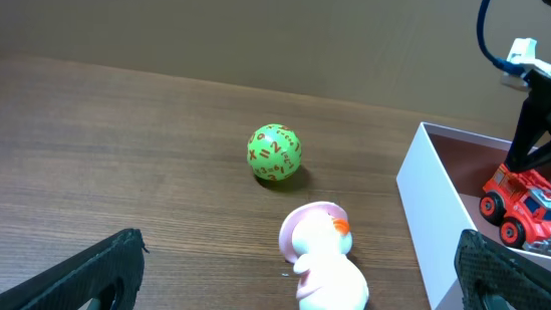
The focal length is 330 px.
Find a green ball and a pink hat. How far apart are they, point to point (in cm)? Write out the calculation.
Green ball: pixel (273, 143), depth ≈ 35.3 cm
Pink hat: pixel (322, 206), depth ≈ 29.6 cm
Gap in the image plane ≈ 7.3 cm
Depth gap = 35.3 - 29.6 = 5.7 cm
Distance = sqrt(gap in the image plane^2 + depth gap^2) = sqrt(7.3^2 + 5.7^2) = 9.3 cm
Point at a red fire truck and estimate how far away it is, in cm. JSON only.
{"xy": [525, 206], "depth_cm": 35.2}
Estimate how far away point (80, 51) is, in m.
0.544
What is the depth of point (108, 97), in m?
0.473
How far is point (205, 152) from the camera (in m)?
0.407
